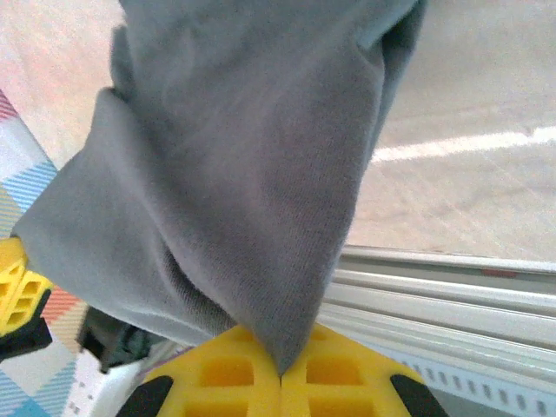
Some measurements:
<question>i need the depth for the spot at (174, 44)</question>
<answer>0.214 m.</answer>
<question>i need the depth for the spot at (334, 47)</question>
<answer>0.135 m.</answer>
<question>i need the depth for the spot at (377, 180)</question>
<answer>0.218 m.</answer>
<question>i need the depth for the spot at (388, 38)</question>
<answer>0.152 m.</answer>
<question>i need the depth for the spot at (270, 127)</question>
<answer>0.129 m.</answer>
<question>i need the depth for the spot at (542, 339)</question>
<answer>0.210 m.</answer>
